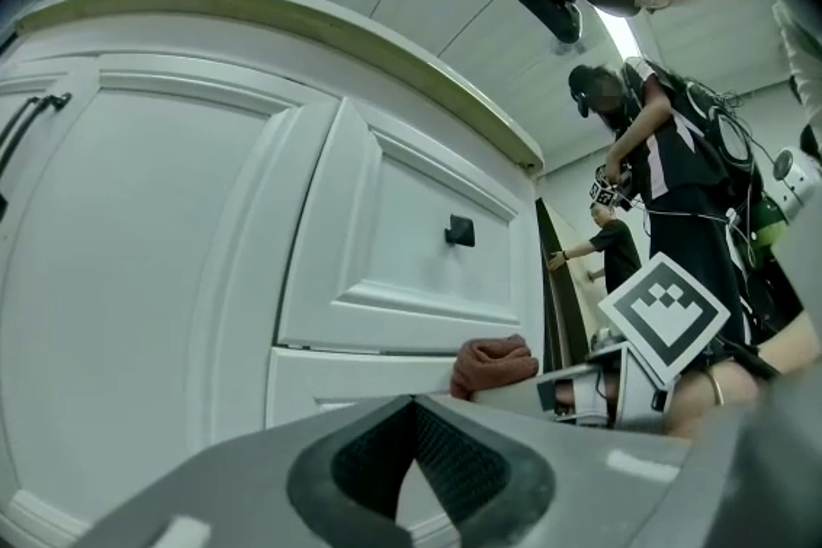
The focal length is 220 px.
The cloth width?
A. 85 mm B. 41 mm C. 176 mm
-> B
